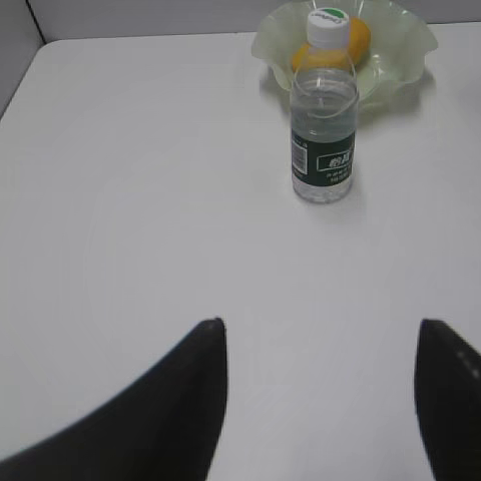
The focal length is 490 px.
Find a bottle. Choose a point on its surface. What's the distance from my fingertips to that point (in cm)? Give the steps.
Where the fingertips would meet: at (320, 367), depth ≈ 12.0 cm
Bottle: at (325, 95), depth ≈ 39.6 cm
Ahead = object depth − fingertip depth = 39.6 − 12.0 = 27.6 cm
Right of the fingertips ≈ 1.0 cm
Down from the fingertips ≈ -13.7 cm
Distance = √(ahead² + right² + down²) = √(27.6² + 1.0² + (-13.7)²) = 30.8 cm
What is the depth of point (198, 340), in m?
0.10
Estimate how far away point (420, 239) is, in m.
0.45
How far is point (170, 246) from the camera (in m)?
0.44
